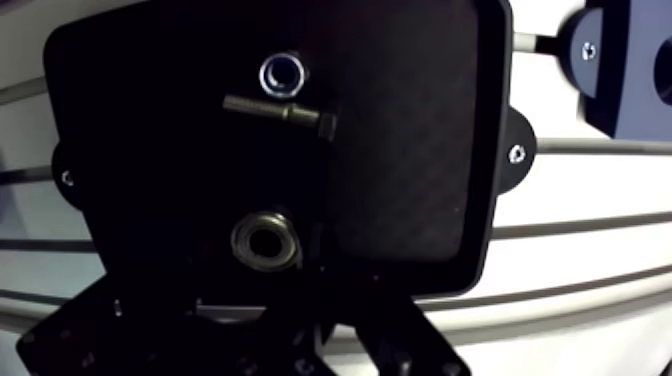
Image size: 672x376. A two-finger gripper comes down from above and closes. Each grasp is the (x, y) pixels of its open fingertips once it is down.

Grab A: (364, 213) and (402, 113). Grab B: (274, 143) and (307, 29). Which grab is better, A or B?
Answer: B

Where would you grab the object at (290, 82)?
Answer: [[268, 144], [305, 26]]

